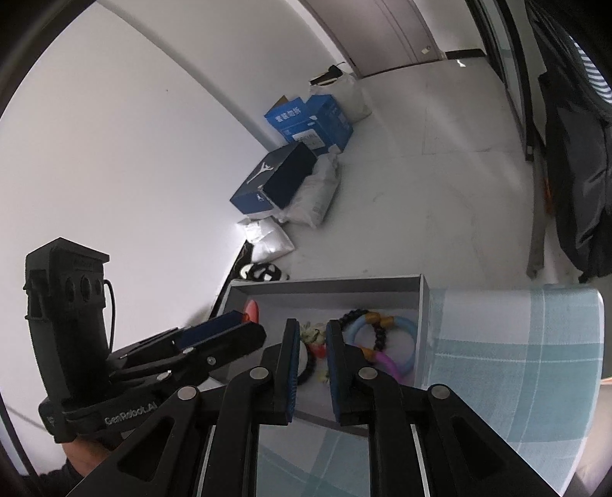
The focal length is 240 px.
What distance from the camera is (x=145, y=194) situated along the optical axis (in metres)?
0.753

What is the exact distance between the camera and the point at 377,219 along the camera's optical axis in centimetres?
81.0

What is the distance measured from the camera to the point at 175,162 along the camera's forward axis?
83.2 cm

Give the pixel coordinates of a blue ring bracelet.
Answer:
(406, 333)

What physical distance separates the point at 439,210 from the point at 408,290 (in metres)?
0.669

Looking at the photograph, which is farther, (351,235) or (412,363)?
(351,235)

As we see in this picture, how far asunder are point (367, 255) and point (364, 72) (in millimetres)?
1957

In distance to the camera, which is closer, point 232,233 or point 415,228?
point 415,228

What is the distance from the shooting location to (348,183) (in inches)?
39.65

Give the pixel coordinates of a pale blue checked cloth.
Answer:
(510, 356)

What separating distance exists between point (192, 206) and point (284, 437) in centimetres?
93.8

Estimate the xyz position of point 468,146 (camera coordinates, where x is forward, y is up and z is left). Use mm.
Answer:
(721, 426, -645)

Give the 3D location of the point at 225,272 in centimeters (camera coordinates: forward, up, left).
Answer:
(102.9, -10.5, 36.6)

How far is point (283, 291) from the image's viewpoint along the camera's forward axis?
0.203 m

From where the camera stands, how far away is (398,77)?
139.7 centimetres

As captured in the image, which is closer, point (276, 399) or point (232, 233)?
point (276, 399)

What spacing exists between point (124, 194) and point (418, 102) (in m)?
1.526

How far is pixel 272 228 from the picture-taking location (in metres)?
0.995

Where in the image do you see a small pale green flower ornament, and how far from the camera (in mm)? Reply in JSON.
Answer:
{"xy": [311, 332], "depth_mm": 210}

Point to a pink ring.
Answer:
[386,364]

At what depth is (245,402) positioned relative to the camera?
5.9 centimetres

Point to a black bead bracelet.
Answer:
(377,333)
